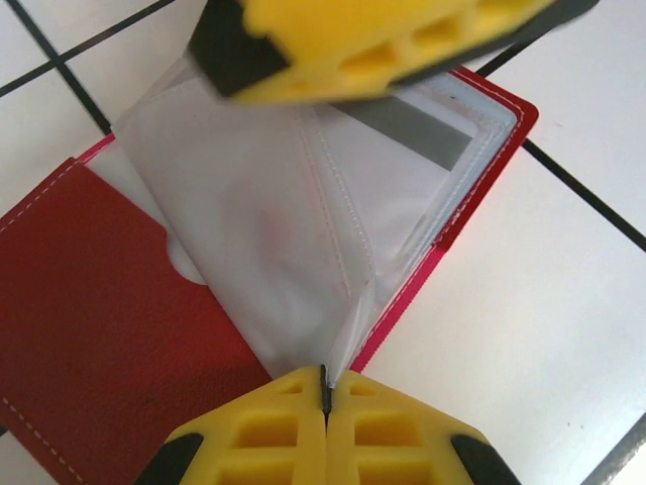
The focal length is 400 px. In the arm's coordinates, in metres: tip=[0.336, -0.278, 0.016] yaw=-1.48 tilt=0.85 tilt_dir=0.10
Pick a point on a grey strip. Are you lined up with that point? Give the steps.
Grey strip: pixel (398, 120)
Going straight down, the gripper lands at: (326, 391)
Gap right in the image ≈ 0.022 m
Gap up in the image ≈ 0.080 m
Image right, in the arm's axes = (cos(yaw), sin(yaw)) = (cos(-1.48), sin(-1.48)) = (0.091, -0.996)
Image up, in the arm's axes = (-sin(yaw), cos(yaw)) = (0.996, 0.091)
Move = gap right × image right + gap up × image up = 0.022 × (0.091, -0.996) + 0.080 × (0.996, 0.091) = (0.082, -0.015) m
Goal = tip + move = (0.336, -0.278) + (0.082, -0.015) = (0.418, -0.293) m
Distance to move = √(0.082² + (-0.015)²) = 0.083 m
Lined up (within 0.02 m)? 0.083 ≥ 0.02, so no
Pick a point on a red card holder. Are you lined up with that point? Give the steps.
Red card holder: pixel (122, 349)
Going straight down, the gripper lands at: (326, 391)
Gap right in the image ≈ -0.052 m
Gap up in the image ≈ 0.010 m
Image right, in the arm's axes = (cos(yaw), sin(yaw)) = (cos(-1.48), sin(-1.48)) = (0.091, -0.996)
Image up, in the arm's axes = (-sin(yaw), cos(yaw)) = (0.996, 0.091)
Move = gap right × image right + gap up × image up = -0.052 × (0.091, -0.996) + 0.010 × (0.996, 0.091) = (0.005, 0.053) m
Goal = tip + move = (0.336, -0.278) + (0.005, 0.053) = (0.341, -0.225) m
Distance to move = √(0.005² + 0.053²) = 0.053 m
Lined up (within 0.02 m)? 0.053 ≥ 0.02, so no
